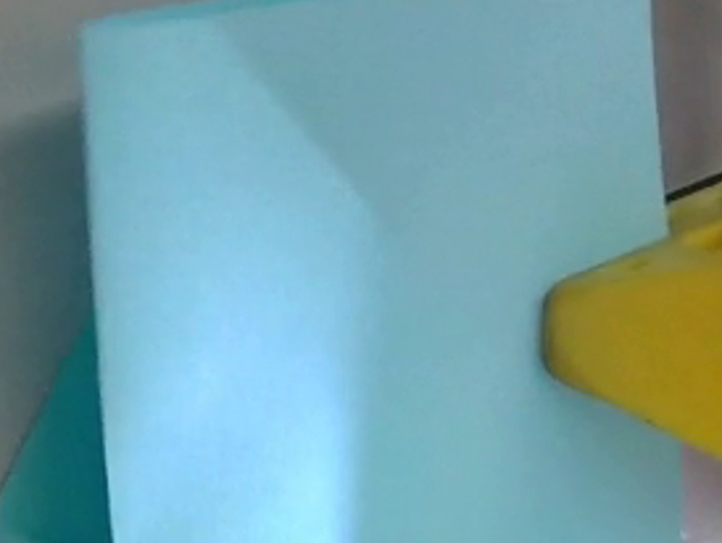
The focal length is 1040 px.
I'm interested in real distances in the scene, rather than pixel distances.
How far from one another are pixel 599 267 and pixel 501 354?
0.81 inches

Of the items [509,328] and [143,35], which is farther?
[509,328]

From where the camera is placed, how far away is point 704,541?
10.44 inches

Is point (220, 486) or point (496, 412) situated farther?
point (496, 412)

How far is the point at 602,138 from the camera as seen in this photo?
154 millimetres

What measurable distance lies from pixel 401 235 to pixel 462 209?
0.011 m

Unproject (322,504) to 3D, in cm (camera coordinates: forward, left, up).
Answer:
(13.7, 0.5, -3.0)

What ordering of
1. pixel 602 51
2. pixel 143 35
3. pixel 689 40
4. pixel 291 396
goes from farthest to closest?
pixel 689 40, pixel 602 51, pixel 291 396, pixel 143 35

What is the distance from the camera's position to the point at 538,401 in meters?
0.157

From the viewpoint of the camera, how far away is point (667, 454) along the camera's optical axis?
172 millimetres

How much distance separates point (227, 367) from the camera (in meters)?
0.124

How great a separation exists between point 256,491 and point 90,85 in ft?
0.174

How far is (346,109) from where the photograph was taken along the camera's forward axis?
128mm

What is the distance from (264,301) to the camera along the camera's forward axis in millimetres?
126

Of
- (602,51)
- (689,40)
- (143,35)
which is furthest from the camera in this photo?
(689,40)

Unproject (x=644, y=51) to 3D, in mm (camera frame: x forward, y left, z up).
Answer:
(156, -44, 34)

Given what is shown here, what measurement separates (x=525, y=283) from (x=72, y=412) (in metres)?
0.065

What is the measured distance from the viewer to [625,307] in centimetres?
14.8

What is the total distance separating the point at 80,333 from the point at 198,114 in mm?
32

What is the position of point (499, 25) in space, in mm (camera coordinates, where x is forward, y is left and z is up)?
(140, -19, 34)

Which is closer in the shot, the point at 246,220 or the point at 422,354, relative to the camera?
the point at 246,220

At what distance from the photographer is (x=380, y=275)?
137 millimetres

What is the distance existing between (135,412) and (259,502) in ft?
0.074
